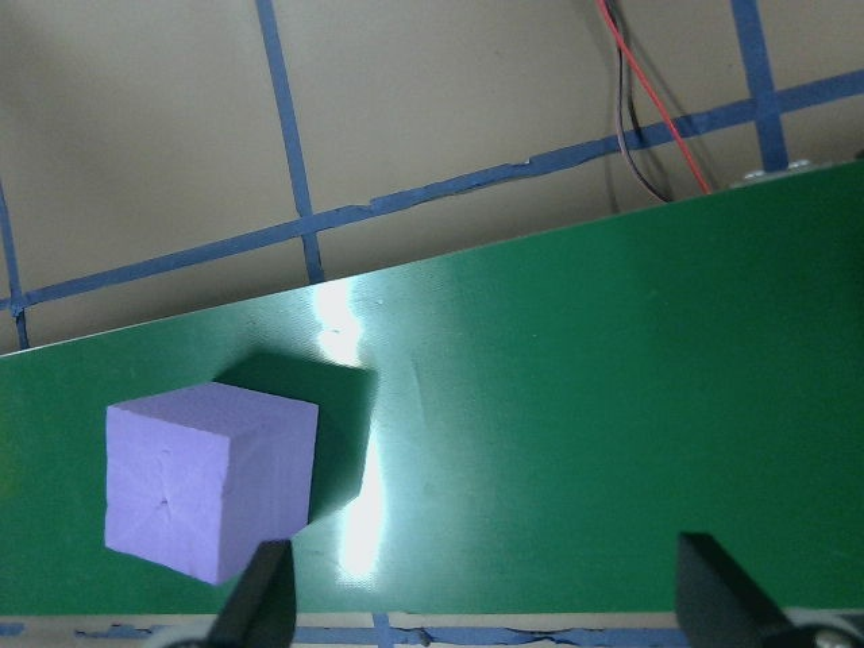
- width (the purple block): 8 cm.
